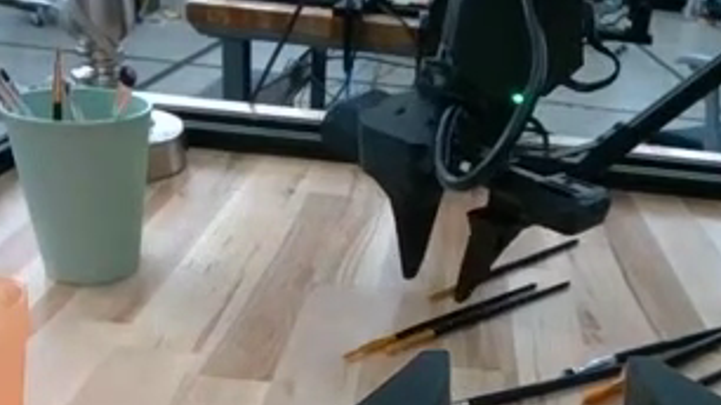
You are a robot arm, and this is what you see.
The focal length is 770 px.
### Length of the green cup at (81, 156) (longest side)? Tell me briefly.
12.2 centimetres end to end.

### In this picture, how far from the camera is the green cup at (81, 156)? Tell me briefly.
Estimated at 43.4 centimetres.

